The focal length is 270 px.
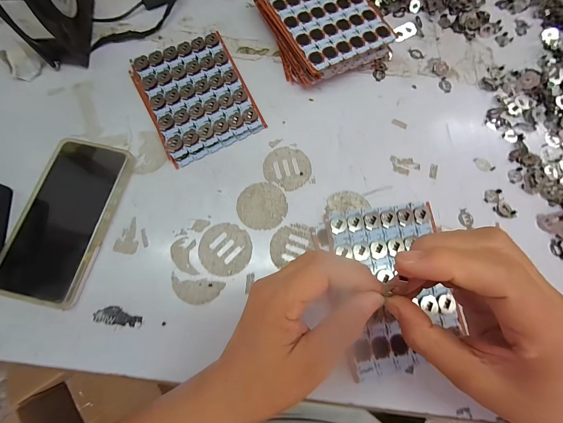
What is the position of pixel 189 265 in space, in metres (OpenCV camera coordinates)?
(-0.093, 0.055, 0.272)

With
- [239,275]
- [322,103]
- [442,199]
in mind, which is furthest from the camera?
[322,103]

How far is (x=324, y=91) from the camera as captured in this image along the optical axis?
1.117 feet

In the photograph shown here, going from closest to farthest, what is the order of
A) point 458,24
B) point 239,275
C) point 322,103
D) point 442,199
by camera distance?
point 239,275, point 442,199, point 322,103, point 458,24

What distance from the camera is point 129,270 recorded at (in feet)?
0.883

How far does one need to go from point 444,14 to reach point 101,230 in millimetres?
525

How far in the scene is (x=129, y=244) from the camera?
277mm

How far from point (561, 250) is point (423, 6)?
36.0cm

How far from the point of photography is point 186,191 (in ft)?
0.975

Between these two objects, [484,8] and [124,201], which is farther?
[484,8]

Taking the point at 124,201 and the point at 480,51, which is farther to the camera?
the point at 480,51

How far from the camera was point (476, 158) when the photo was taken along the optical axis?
0.319m

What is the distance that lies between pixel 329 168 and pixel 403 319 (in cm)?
18.4

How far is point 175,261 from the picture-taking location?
0.273 metres

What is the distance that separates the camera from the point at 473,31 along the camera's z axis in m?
0.372

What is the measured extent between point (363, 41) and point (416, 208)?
0.202 meters

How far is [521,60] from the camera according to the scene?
36.1 cm

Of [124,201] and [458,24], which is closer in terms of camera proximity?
[124,201]

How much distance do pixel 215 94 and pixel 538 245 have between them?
399 millimetres

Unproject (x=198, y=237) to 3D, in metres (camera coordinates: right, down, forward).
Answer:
(-0.088, 0.027, 0.282)

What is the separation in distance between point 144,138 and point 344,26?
0.896ft

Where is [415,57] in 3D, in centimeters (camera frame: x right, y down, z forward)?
(18.1, -20.8, 36.1)

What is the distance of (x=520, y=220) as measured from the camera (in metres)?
0.294
